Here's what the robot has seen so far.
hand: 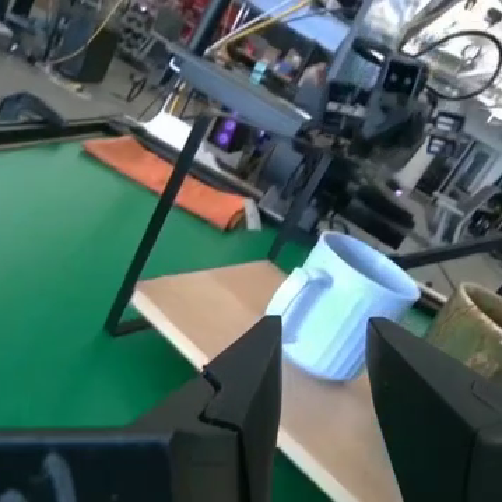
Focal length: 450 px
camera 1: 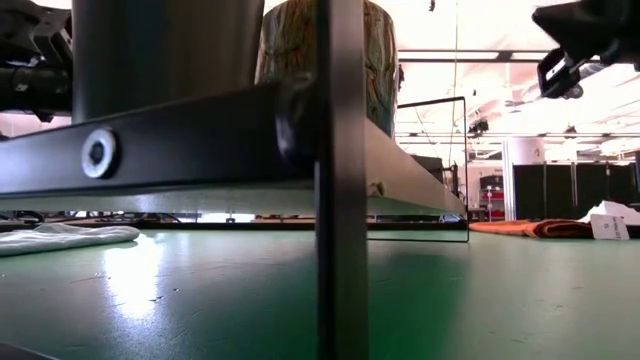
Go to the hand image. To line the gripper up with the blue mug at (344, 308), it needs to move 0.03 metres right.
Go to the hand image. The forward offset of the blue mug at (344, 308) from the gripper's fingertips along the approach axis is 0.19 metres.
